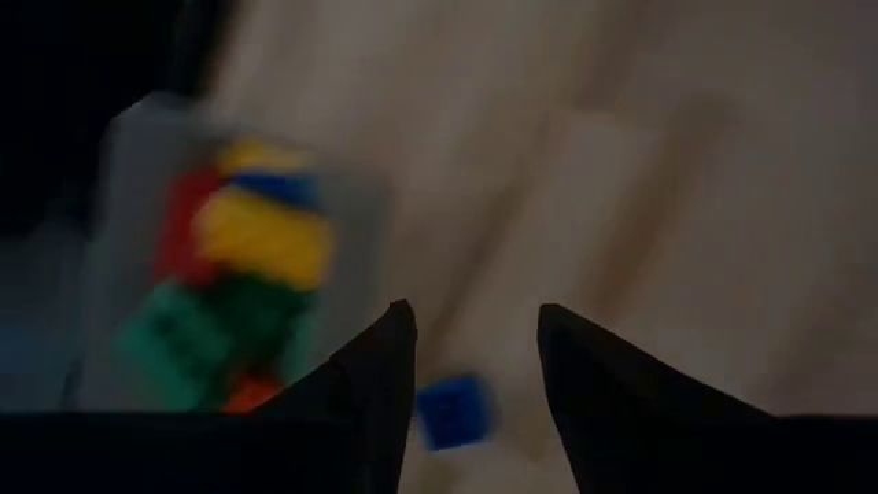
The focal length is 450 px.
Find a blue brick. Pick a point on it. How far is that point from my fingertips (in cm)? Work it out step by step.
Where the fingertips would meet: pixel (483, 328), depth ≈ 11.0 cm
Blue brick: pixel (453, 409), depth ≈ 23.1 cm
Forward = object depth − fingertip depth = 23.1 − 11.0 = 12.1 cm
Right of the fingertips ≈ -0.4 cm
Down from the fingertips ≈ 6.4 cm
Distance = √(forward² + right² + down²) = √(12.1² + (-0.4)² + 6.4²) = 13.7 cm
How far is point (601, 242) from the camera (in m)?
0.219
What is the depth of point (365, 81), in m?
0.270
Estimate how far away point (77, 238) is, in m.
0.346
